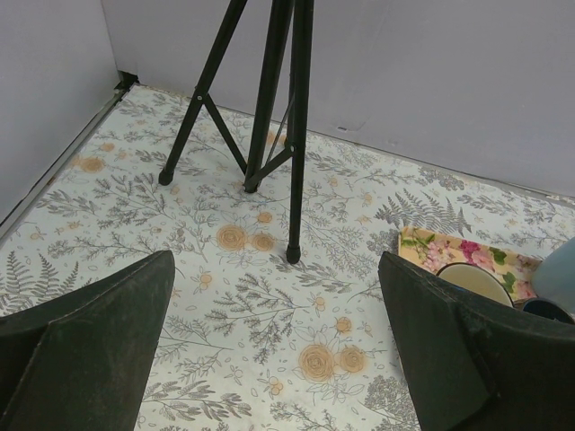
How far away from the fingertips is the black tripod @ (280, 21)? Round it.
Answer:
10 in
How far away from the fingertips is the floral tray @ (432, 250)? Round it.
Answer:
16 in
